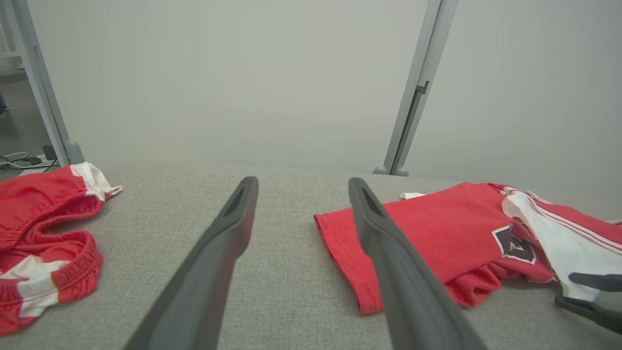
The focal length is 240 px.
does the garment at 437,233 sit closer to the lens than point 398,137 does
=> Yes
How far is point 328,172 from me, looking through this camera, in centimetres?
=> 42.1 centimetres from the camera.
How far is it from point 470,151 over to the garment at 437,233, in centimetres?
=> roughly 61.1 centimetres
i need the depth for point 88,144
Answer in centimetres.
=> That's 71.6 centimetres.
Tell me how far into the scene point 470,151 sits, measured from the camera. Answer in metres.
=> Around 0.705 metres.
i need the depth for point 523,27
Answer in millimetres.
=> Maybe 546 millimetres.
